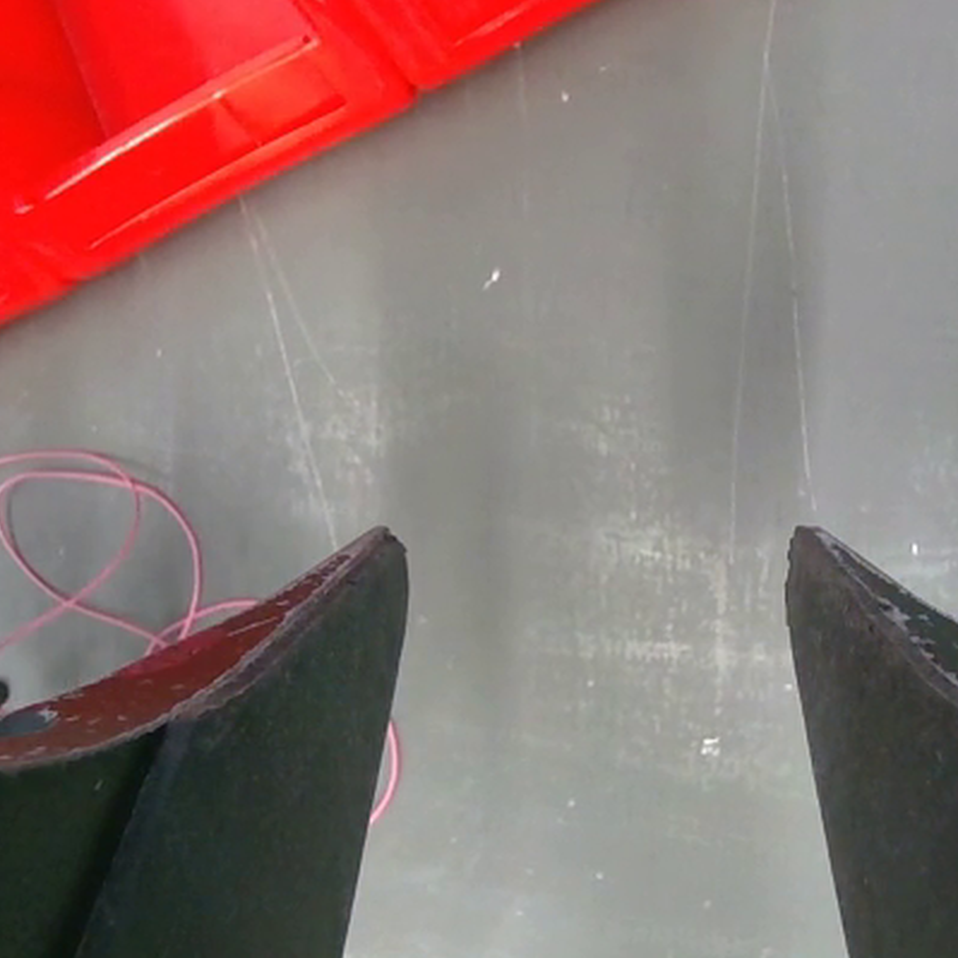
Exercise: find the lateral displacement from the fingertips to the red tray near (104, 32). (in m)
left 0.158

How far past the fingertips, in the pointing direction, is the red tray? (in m) Number only.
0.203

